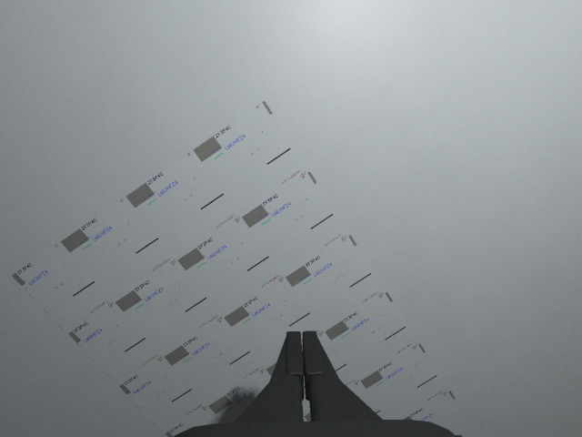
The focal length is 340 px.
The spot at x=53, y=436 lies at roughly twenty-six centimetres from the camera.
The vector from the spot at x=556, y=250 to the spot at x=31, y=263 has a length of thirty-nine centimetres.
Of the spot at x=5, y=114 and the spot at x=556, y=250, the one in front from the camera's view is the spot at x=5, y=114.
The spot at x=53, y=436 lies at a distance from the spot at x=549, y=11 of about forty-seven centimetres.
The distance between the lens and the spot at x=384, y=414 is twenty-nine centimetres.
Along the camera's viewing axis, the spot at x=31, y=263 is twenty-three centimetres out.
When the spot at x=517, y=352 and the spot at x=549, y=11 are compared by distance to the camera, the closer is the spot at x=549, y=11.
